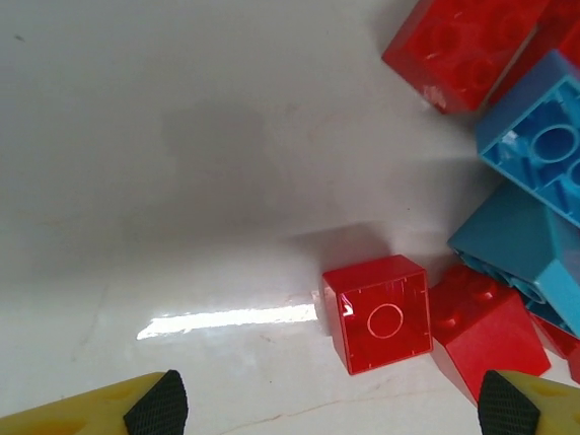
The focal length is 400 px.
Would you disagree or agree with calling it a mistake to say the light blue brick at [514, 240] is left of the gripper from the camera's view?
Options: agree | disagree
agree

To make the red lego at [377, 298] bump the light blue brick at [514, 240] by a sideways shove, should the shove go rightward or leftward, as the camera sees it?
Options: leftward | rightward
rightward

